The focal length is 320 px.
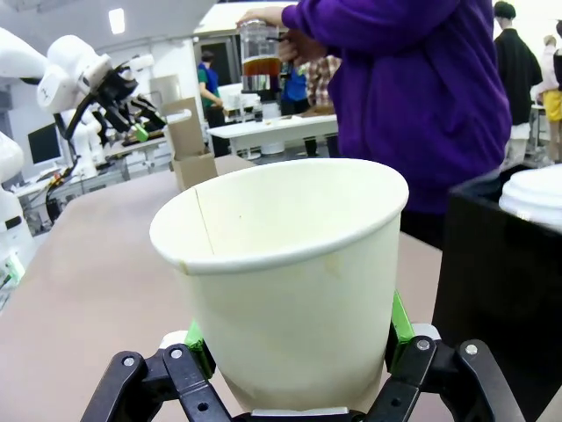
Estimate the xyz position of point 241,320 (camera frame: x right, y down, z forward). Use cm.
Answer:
(-1.0, 2.6, 7.7)

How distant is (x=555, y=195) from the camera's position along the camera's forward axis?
0.13 metres

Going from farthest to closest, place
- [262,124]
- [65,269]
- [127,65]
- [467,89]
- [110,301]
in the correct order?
[262,124] > [127,65] > [65,269] > [467,89] > [110,301]

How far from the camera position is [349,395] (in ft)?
0.32

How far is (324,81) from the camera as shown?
2.48 meters

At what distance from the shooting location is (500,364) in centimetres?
14.9

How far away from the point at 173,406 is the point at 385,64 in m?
0.52

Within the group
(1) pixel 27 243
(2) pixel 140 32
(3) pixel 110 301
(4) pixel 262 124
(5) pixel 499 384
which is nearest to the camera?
(5) pixel 499 384

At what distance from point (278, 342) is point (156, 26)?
6087mm

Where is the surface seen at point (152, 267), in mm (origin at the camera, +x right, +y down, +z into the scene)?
(-185, 71, 430)

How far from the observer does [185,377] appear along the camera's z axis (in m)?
0.09

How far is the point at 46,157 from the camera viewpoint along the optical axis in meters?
2.55

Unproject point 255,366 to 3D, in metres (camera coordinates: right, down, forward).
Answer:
(-0.007, 0.043, 0.086)

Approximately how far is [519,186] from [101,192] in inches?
42.43

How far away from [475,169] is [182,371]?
50.1cm

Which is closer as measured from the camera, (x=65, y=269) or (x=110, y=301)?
(x=110, y=301)

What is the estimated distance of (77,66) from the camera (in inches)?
20.95

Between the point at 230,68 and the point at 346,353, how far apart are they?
690.7 centimetres

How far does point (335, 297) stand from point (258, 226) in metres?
0.08

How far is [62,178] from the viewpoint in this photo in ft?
6.97

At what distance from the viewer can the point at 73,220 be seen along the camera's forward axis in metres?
0.71

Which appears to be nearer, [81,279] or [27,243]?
[81,279]
